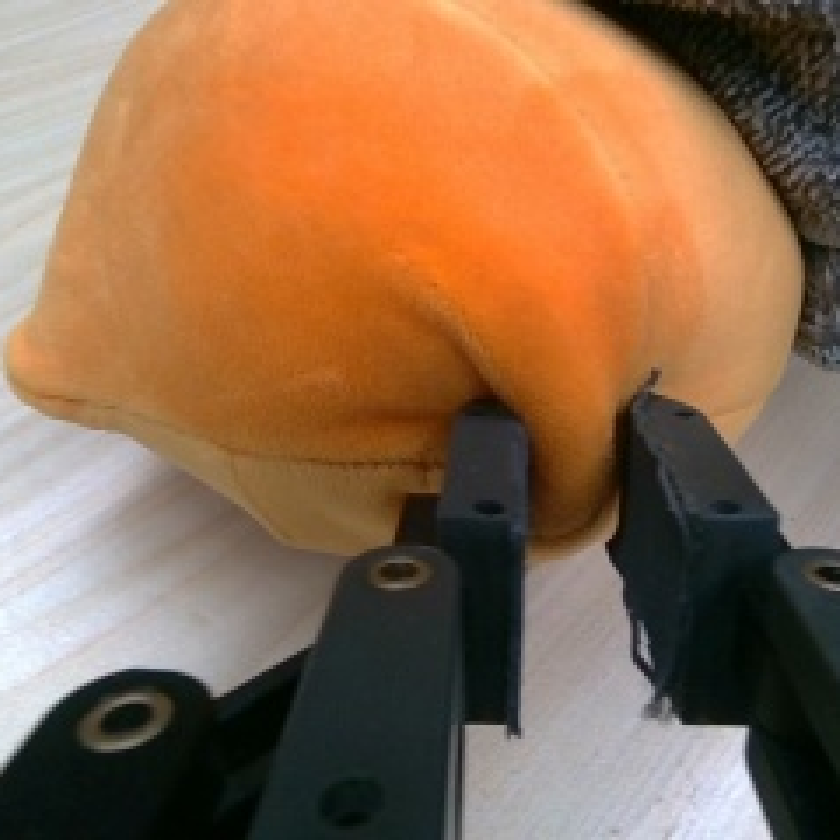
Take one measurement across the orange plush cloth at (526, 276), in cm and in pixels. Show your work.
True span ≈ 12.1 cm
Edges: (47, 276), (799, 276)
Span in pixels = 799 − 47 = 752 px
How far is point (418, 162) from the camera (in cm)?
8.4
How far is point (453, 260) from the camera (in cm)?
8.3
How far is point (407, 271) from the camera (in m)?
0.084
